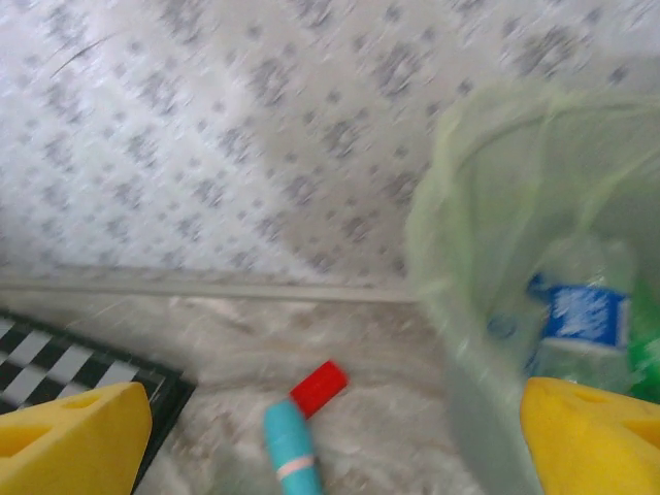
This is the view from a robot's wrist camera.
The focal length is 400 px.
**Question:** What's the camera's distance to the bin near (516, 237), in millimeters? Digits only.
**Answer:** 343

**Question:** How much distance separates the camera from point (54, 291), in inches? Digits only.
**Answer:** 26.2

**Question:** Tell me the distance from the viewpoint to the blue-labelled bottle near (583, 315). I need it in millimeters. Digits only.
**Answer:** 301

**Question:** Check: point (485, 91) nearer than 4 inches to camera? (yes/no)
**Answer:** no

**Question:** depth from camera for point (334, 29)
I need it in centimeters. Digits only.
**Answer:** 32.4

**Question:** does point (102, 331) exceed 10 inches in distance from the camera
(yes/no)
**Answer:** yes

